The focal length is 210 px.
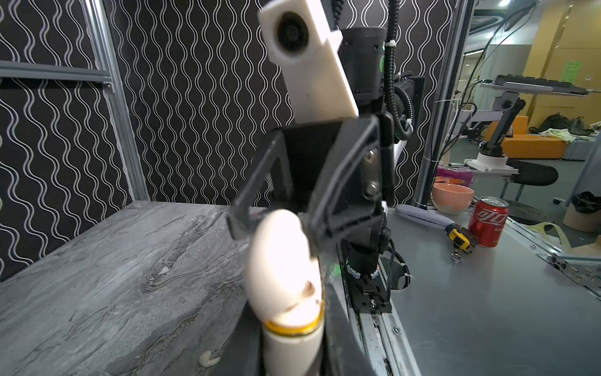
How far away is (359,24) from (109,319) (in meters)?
0.825

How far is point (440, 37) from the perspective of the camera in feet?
1.860

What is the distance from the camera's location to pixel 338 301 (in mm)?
77

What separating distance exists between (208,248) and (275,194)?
461 mm

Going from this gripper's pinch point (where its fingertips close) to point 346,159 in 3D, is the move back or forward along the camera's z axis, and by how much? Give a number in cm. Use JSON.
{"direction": "forward", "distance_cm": 1.9}

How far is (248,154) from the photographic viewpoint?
0.732 m

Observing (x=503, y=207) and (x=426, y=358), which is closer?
(x=426, y=358)

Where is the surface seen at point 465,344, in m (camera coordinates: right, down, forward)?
(0.277, 0.256, 0.341)

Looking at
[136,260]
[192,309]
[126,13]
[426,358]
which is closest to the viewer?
[426,358]

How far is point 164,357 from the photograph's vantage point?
320mm

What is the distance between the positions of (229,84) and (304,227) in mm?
673

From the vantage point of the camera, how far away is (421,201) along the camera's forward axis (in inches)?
27.54

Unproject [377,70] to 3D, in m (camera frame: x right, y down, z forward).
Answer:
(0.075, -0.091, 0.193)

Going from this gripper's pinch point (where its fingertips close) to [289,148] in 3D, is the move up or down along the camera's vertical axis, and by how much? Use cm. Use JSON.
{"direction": "up", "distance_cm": 7.1}

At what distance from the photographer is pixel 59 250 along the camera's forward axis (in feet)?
1.720

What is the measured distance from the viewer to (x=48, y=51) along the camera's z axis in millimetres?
536

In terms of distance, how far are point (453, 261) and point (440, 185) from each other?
0.315m

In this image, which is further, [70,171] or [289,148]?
[70,171]

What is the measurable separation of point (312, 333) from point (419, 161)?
2.451 feet

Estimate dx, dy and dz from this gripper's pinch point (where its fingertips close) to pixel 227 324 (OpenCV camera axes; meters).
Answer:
(-0.118, 0.191, 0.274)

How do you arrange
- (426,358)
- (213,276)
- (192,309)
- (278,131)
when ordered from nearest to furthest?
(278,131) < (426,358) < (192,309) < (213,276)

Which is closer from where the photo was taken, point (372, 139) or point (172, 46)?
point (372, 139)

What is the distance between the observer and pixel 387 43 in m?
0.175

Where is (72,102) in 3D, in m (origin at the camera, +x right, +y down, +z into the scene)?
(-0.630, -0.193, 0.592)

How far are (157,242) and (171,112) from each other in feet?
1.316

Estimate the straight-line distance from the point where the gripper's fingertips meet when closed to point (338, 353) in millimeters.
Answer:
39

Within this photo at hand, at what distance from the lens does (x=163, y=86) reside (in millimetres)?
690
